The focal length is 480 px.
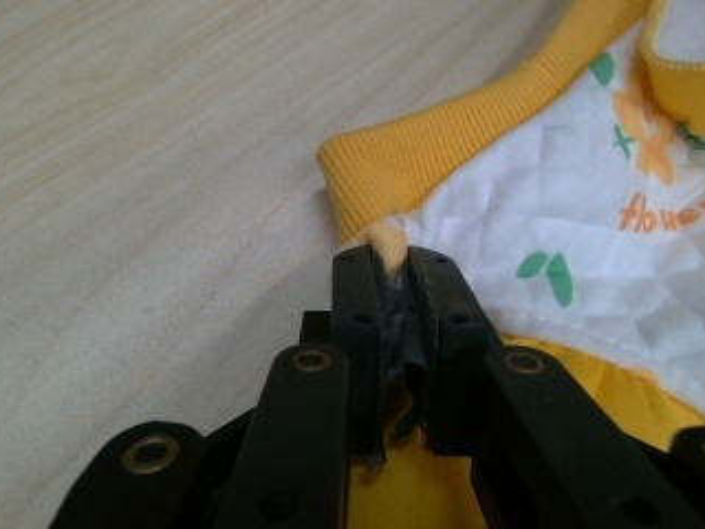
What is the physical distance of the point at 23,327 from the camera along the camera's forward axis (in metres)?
0.10

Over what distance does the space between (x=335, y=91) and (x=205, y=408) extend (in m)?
0.09

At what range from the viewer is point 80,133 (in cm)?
12.1

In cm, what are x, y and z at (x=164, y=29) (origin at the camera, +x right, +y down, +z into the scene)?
(-5.4, -6.7, 13.5)

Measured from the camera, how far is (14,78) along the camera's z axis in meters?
0.12

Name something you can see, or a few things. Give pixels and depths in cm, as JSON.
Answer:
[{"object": "garment", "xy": [655, 221], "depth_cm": 9.5}]

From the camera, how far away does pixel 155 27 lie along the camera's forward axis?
135 millimetres

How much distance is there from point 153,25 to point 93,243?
0.07 m

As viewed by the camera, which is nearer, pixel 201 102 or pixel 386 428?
pixel 386 428

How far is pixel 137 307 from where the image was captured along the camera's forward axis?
0.11m

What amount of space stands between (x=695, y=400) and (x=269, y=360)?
80 millimetres

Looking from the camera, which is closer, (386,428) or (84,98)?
(386,428)

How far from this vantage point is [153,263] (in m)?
0.11

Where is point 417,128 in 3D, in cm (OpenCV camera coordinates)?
(1.4, -2.9, 10.2)

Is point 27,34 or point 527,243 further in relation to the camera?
point 27,34

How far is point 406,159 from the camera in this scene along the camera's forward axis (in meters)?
0.10

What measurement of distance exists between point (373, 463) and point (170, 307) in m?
0.06

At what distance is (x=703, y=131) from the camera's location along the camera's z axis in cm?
9.9
